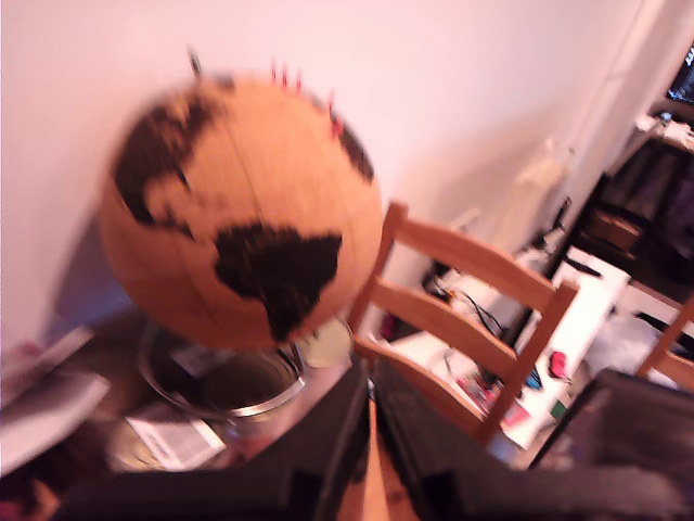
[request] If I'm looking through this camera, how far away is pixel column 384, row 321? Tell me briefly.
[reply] The depth of pixel column 384, row 321 is 1.262 metres.
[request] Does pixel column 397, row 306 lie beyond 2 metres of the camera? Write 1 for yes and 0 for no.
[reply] 0
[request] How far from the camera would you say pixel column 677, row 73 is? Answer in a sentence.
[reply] Looking through the camera, pixel column 677, row 73 is about 2.167 metres away.
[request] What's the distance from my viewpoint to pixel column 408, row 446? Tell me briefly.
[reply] Pixel column 408, row 446 is at a depth of 0.086 metres.
